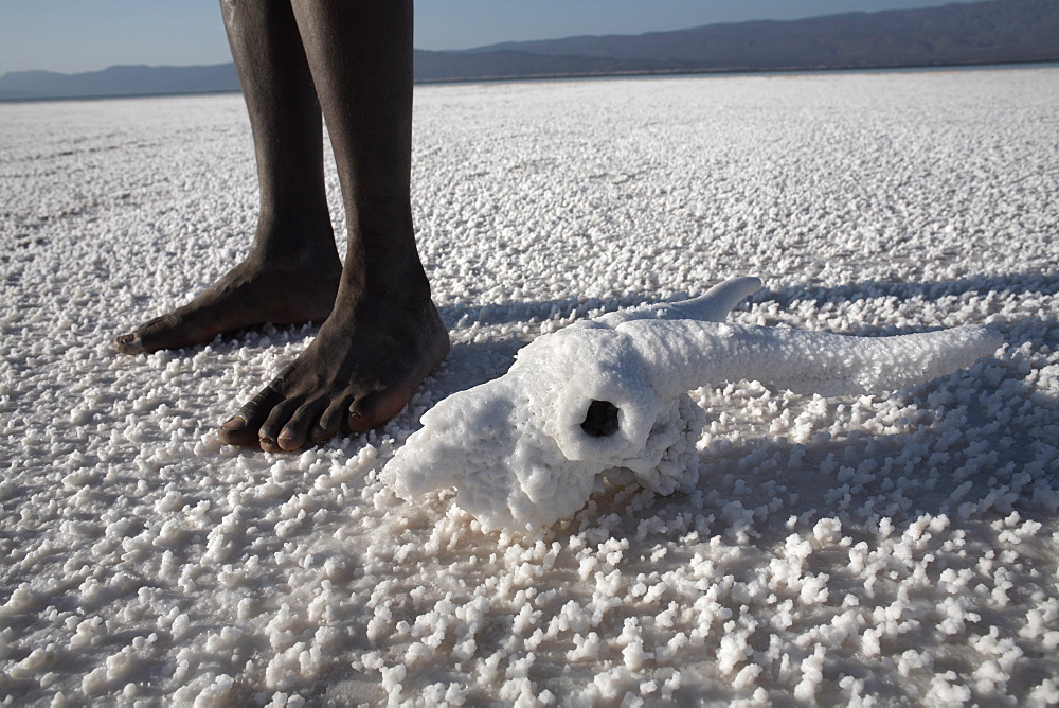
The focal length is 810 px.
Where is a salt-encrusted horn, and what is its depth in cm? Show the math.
Position in the image: (802, 357)
Endpoints: (617, 329), (992, 351)
Span in pixels = √((992 - 617)² + (351 - 329)²) = 376 px
Physical span ≈ 32.6 cm
Depth = focal length × physical span / span in pixels = 810 × 32.6 / 376 = 70.2 cm
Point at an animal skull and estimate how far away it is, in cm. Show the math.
Position in the image: (639, 401)
Endpoints: (384, 473), (999, 337)
Span in pixels = √((999 - 384)² + (473 - 337)²) = 630 px
Physical span ≈ 54.7 cm
Depth = focal length × physical span / span in pixels = 810 × 54.7 / 630 = 70.3 cm
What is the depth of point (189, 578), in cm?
68.7
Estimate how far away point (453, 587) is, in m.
0.669
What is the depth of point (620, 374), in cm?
68.2
